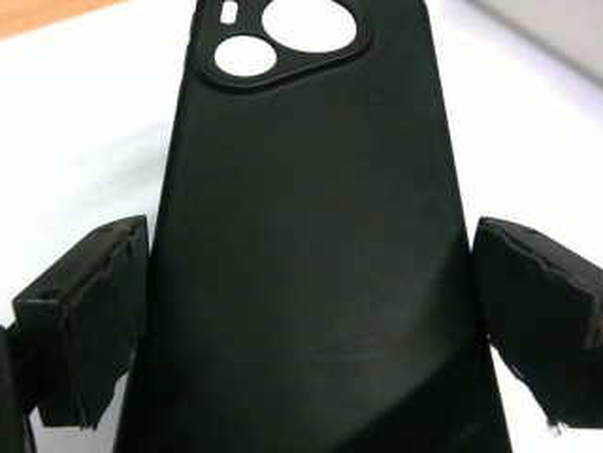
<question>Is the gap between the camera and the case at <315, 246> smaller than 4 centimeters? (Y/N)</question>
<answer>N</answer>
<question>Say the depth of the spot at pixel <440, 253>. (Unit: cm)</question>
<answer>9.8</answer>
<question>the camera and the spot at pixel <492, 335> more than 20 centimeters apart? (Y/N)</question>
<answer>N</answer>
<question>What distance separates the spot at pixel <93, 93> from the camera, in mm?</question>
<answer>229</answer>
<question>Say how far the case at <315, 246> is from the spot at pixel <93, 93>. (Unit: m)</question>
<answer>0.200</answer>
